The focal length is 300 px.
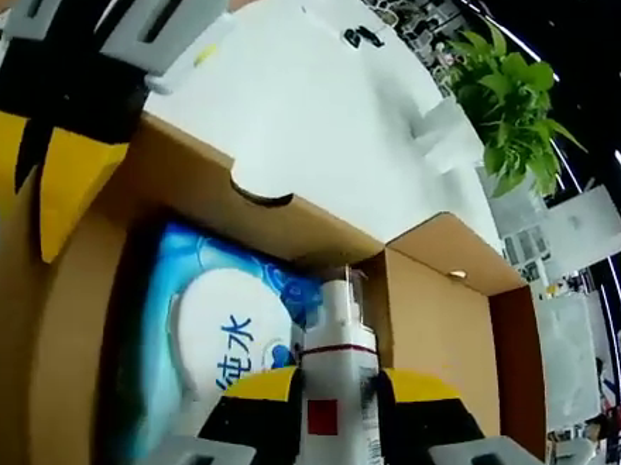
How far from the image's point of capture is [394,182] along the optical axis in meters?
0.426

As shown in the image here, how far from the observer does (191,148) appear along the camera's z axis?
0.097 metres

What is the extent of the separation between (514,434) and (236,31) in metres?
0.514

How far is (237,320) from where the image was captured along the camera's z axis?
114 millimetres

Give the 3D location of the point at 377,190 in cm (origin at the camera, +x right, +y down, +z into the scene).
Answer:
(8.7, -5.4, 37.8)

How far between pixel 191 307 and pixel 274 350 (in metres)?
0.041

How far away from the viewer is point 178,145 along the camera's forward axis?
0.314ft

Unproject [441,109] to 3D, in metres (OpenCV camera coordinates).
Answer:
(0.271, -0.263, 0.546)

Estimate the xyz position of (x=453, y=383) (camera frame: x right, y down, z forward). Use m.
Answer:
(0.083, 0.090, 0.145)

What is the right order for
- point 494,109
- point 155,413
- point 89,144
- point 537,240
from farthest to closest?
1. point 537,240
2. point 494,109
3. point 155,413
4. point 89,144

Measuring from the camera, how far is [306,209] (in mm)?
127

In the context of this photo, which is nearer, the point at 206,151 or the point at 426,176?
the point at 206,151

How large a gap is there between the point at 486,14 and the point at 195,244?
230.07 inches

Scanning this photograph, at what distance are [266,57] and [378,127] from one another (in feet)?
0.764

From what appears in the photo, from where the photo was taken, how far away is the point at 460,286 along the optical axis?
0.194m

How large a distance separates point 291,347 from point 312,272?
0.051 meters

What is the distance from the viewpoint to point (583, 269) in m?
3.229

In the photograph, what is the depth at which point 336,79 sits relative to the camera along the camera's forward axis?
17.33 inches

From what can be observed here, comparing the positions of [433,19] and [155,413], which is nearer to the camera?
[155,413]

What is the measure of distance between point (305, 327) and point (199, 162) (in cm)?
8.7

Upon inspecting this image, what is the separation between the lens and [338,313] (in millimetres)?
127

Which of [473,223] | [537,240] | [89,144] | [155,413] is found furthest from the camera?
[537,240]

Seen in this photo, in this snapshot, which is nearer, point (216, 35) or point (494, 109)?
point (216, 35)
